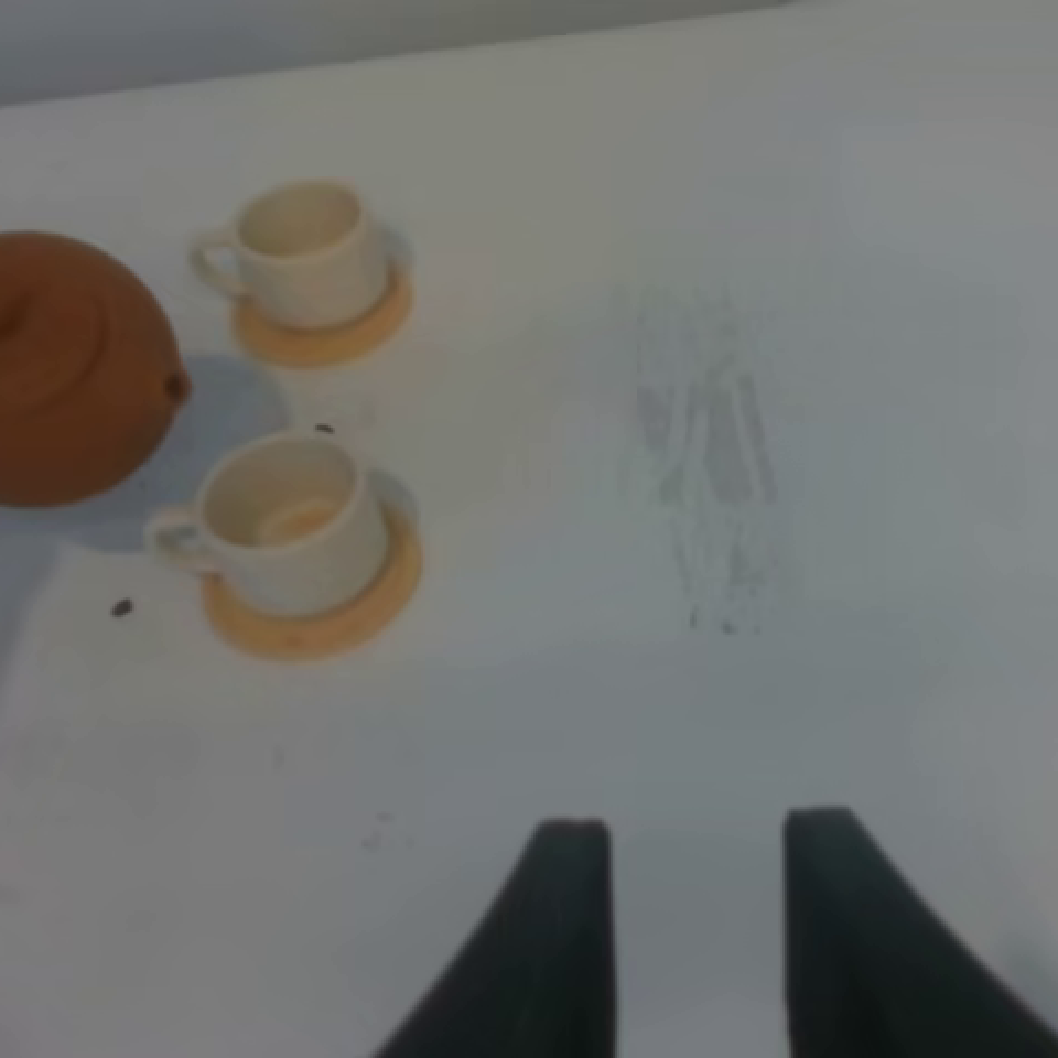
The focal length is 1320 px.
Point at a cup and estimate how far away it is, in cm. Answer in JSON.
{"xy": [307, 243], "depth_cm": 52.1}
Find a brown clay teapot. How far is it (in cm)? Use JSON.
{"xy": [60, 384], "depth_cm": 34.7}
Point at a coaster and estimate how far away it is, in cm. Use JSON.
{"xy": [340, 629], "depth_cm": 42.2}
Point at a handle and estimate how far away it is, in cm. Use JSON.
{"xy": [219, 241], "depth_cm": 50.8}
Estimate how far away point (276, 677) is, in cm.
41.7
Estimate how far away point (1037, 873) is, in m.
0.353
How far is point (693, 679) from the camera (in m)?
0.403
